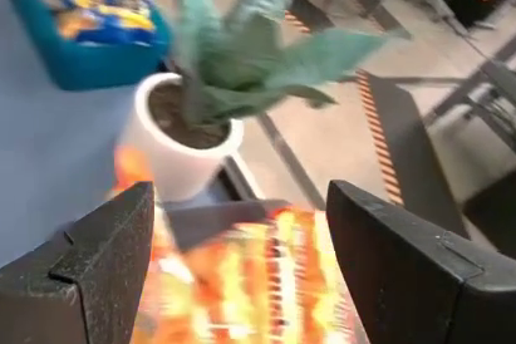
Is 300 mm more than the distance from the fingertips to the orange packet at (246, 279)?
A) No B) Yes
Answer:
B) Yes
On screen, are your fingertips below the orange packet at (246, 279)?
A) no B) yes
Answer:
A) no
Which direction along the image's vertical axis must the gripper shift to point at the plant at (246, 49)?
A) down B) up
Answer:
B) up
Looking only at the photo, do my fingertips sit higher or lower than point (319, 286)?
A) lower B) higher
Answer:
B) higher
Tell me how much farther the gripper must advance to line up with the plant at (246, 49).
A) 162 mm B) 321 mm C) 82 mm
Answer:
A) 162 mm
